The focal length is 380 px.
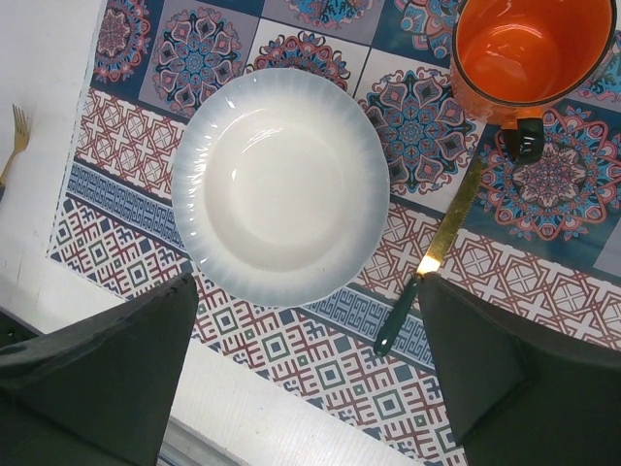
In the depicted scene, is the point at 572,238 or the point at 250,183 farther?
the point at 250,183

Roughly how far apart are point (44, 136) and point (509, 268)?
54.2cm

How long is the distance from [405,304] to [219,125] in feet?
0.772

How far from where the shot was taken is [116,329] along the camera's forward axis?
3.47 inches

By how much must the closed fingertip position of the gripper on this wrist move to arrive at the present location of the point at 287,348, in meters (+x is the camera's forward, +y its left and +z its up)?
(0.236, 0.023, -0.097)

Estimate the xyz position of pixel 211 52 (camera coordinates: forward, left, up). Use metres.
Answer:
(0.382, 0.103, 0.186)

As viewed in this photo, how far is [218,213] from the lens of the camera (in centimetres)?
37.0

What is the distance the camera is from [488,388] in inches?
3.60

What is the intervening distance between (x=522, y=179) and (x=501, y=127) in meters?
0.046

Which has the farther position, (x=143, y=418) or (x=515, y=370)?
(x=143, y=418)

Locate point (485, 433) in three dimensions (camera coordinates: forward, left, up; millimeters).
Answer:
(93, -43, -49)

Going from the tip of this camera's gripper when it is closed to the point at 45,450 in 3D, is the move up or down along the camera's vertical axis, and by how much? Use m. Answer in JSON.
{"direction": "down", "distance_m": 0.021}

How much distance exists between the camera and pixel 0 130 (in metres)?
0.486

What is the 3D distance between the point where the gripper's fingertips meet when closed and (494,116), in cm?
20.5

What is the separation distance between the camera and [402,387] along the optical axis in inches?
13.90

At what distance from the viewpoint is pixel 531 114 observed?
237mm

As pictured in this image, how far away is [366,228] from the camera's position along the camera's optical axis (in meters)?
0.312

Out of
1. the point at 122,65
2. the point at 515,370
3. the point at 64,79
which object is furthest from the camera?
the point at 64,79

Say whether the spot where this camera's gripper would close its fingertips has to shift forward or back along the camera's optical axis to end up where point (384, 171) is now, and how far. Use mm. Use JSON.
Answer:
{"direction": "forward", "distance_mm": 150}

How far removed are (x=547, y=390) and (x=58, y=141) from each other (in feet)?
1.786

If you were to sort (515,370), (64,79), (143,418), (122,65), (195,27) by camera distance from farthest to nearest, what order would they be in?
(64,79)
(122,65)
(195,27)
(143,418)
(515,370)

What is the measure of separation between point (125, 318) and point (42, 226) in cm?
48.7

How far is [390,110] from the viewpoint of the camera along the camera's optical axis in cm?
33.4

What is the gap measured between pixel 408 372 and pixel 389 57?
11.21 inches

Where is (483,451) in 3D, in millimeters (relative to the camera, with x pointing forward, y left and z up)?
(94, -43, -55)

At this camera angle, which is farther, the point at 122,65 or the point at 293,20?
the point at 122,65

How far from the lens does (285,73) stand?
1.046 ft
